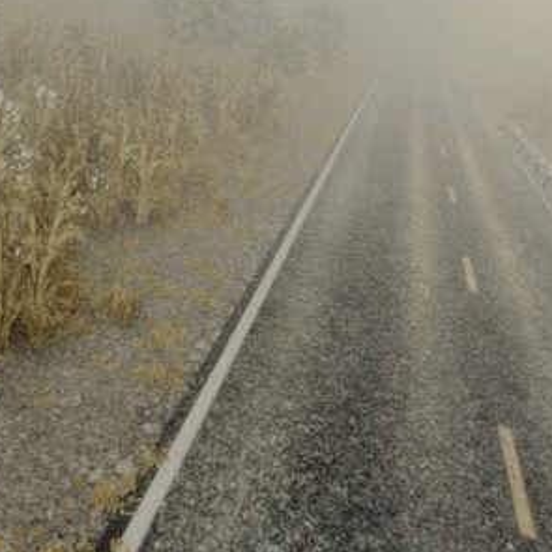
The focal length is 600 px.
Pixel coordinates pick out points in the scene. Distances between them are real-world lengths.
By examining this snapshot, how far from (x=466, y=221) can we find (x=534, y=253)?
1.79 m

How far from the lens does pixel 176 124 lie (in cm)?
1182

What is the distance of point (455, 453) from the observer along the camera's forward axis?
704 cm

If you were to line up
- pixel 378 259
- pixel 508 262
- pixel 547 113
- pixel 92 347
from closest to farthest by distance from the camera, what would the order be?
pixel 92 347 < pixel 378 259 < pixel 508 262 < pixel 547 113

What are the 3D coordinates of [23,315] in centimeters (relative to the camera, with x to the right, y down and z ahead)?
(-287, 43, 680)

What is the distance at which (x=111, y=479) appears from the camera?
5.72m

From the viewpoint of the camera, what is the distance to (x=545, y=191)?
73.9ft

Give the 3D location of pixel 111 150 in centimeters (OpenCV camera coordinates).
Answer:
(-291, -223, 1048)

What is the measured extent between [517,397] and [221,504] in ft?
16.0

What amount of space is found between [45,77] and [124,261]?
11003 millimetres

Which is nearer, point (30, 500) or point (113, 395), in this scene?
point (30, 500)

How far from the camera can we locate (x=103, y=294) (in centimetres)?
817

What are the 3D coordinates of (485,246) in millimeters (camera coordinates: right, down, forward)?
(4905, -734, 14058)

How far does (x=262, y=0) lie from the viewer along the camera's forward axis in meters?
34.0

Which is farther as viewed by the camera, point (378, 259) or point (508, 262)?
point (508, 262)

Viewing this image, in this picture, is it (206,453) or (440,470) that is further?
(440,470)

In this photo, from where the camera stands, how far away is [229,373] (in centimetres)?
738

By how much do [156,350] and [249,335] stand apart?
1.31 m

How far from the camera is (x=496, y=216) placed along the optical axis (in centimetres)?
1668

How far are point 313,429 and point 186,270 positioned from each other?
389 cm

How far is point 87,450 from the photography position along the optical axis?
5.96 m

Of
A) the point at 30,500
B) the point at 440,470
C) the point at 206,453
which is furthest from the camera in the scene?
the point at 440,470
